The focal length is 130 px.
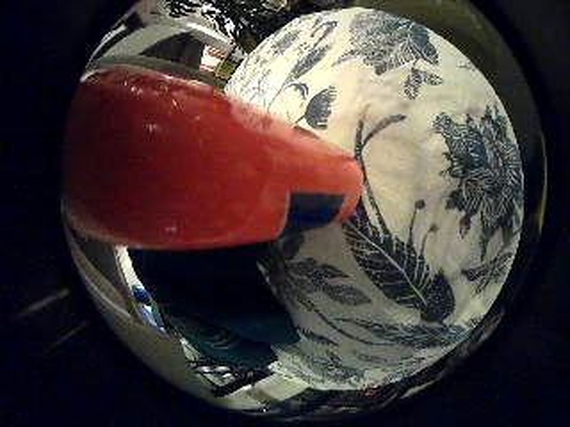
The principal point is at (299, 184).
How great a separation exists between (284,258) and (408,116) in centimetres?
13.9

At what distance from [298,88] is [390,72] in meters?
0.089

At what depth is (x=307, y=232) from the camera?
0.095 m

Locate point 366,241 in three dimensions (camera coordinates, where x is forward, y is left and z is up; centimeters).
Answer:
(6.8, -3.5, -3.6)

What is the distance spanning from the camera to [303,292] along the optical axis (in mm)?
88

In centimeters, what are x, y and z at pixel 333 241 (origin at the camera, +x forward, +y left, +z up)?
(8.1, -1.9, -4.1)

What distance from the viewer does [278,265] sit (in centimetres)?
11.0

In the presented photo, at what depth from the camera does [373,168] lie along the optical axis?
0.233ft

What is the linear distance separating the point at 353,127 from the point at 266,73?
196 mm

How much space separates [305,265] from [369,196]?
0.231 feet

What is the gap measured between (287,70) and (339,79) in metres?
0.092

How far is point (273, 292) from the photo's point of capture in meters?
0.111

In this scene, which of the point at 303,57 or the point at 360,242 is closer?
the point at 360,242

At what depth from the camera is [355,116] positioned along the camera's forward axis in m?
0.081

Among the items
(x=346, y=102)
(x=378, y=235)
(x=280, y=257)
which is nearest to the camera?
(x=378, y=235)

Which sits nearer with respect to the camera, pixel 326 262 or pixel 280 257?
pixel 326 262

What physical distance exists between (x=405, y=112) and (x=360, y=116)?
0.092 ft

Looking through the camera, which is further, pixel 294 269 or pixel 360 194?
pixel 294 269

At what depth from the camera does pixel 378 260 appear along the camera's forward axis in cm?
6.1

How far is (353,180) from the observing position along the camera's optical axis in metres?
0.069

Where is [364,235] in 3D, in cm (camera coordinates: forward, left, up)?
(6.9, -3.4, -3.3)

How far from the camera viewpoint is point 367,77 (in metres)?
0.076

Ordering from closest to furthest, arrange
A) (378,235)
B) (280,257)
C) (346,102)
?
(378,235) → (346,102) → (280,257)
